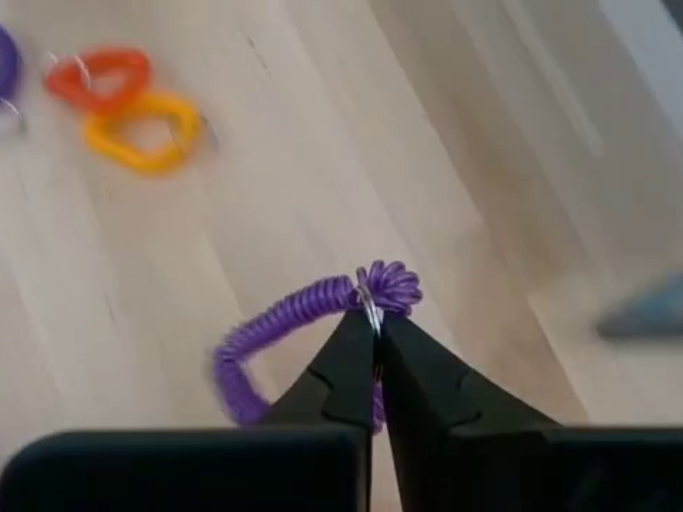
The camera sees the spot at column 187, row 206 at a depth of 0.242 m.
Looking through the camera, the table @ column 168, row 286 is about 0.236 m away.
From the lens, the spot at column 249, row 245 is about 0.245 m away.
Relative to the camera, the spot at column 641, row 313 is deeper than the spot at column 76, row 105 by 0.038 m.
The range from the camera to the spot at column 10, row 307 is 0.222 m.
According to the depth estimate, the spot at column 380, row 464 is 0.238 m from the camera.
